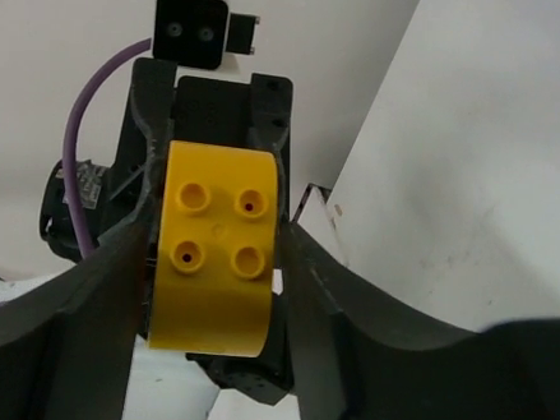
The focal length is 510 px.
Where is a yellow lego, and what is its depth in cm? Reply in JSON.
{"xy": [218, 220], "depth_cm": 14.5}
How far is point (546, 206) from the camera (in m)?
0.302
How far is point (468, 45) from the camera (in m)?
0.441
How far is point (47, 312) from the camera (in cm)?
8.3
